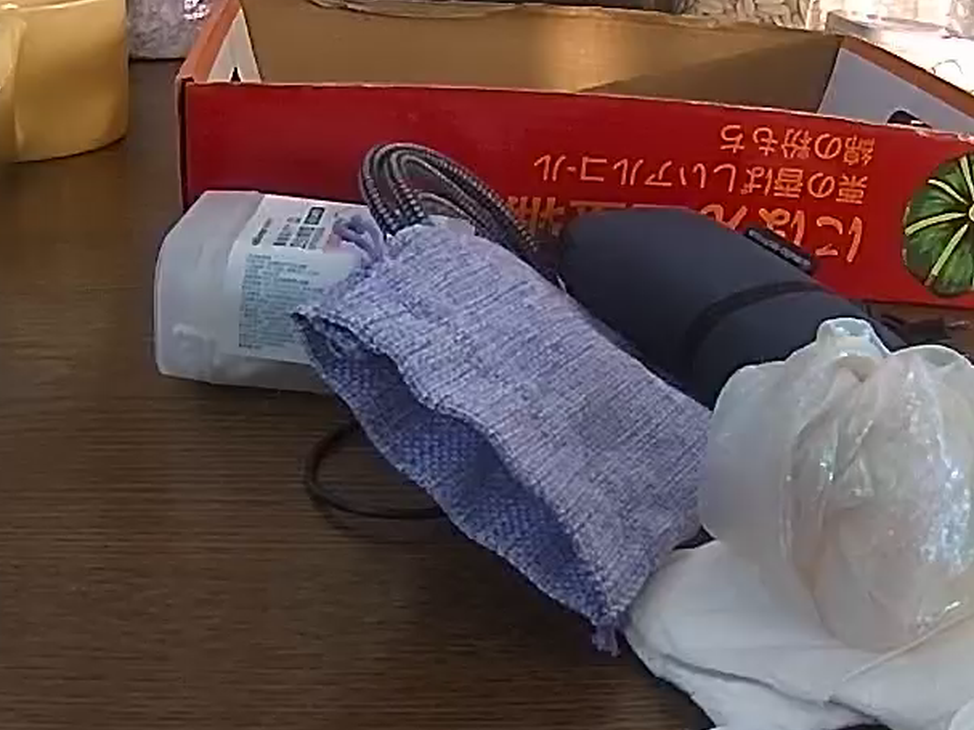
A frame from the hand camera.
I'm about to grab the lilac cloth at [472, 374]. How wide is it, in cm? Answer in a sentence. The physical width of the lilac cloth at [472, 374] comes out to 8.8 centimetres.
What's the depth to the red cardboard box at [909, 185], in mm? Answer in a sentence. The estimated depth of the red cardboard box at [909, 185] from the camera is 401 millimetres.
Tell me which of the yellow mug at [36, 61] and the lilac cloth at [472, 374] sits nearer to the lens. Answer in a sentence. The yellow mug at [36, 61] and the lilac cloth at [472, 374] differ in depth, and the closer of them is the lilac cloth.
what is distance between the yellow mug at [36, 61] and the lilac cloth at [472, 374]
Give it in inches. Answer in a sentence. distance from the yellow mug at [36, 61] to the lilac cloth at [472, 374] is roughly 14.6 inches
